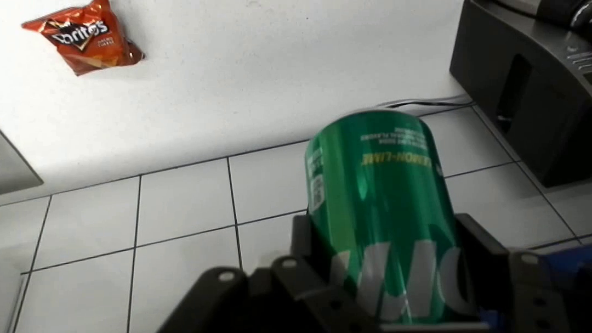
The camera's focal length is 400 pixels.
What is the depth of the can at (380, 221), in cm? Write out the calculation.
Real size ≈ 4.9 cm
Opposite edges: (319, 236), (451, 205)
Size in pixels = √((451 - 319)² + (236 - 205)²) = 136 px
Depth = focal length · real size / size in pixels = 400 · 4.9 / 136 = 14.4 cm
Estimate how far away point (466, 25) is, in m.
0.790
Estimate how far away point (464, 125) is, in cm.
94.5
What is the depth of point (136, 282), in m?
0.745
